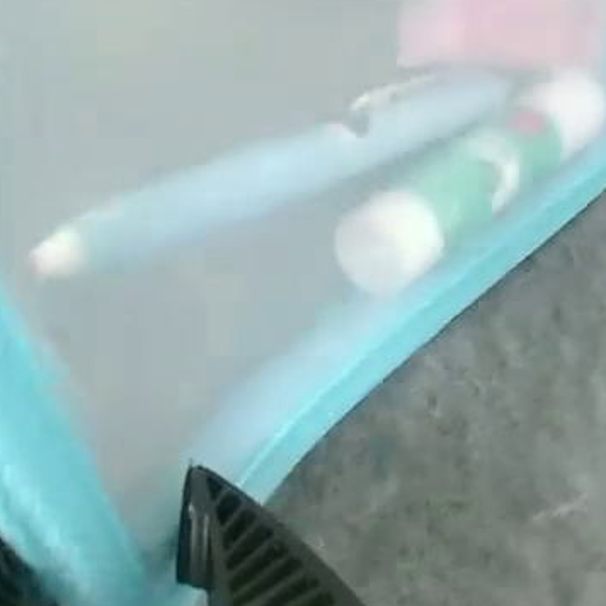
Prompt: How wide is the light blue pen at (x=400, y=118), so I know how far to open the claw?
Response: 0.015 m

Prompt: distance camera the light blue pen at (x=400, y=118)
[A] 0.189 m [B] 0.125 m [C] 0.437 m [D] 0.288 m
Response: A

